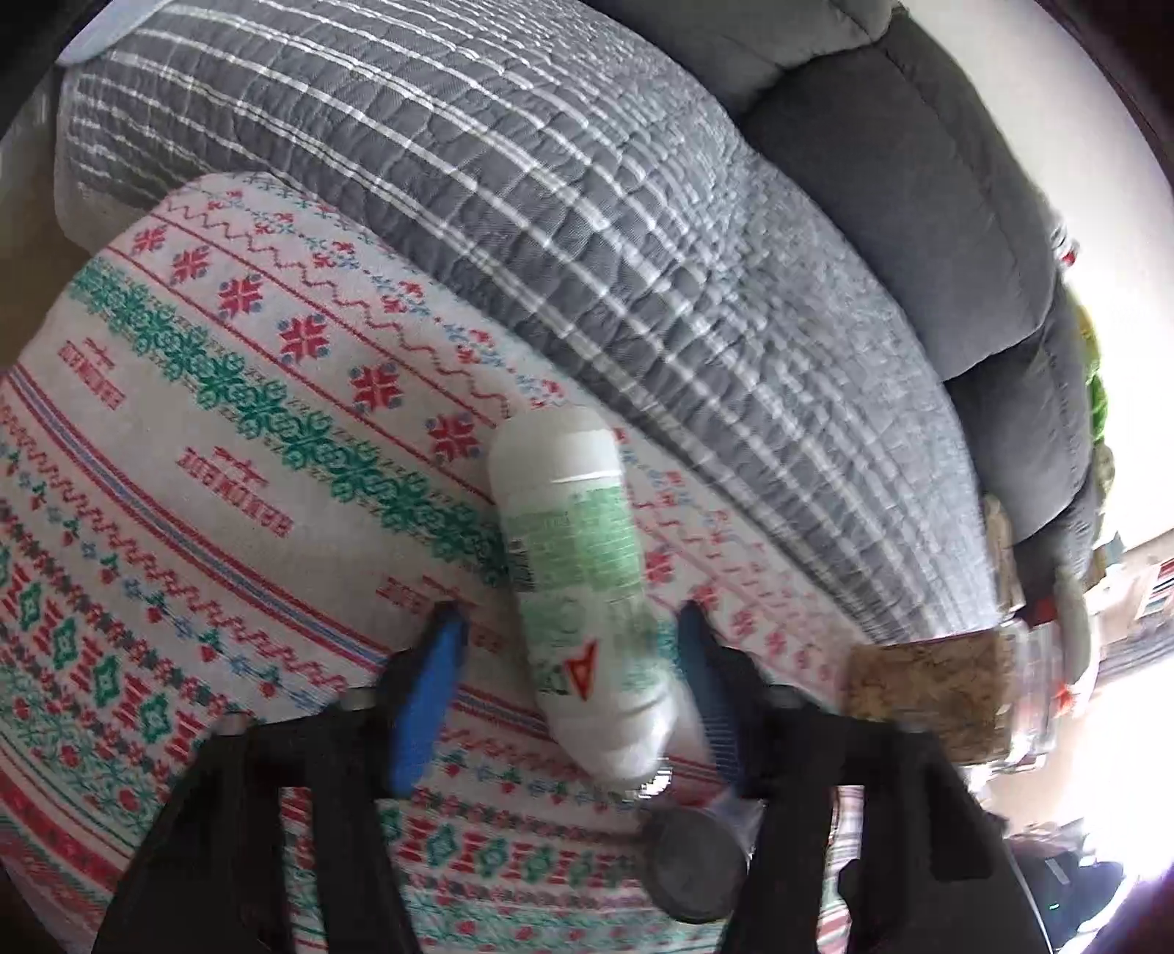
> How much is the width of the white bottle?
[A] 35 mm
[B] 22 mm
A
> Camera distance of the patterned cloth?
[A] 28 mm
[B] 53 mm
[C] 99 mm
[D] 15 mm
C
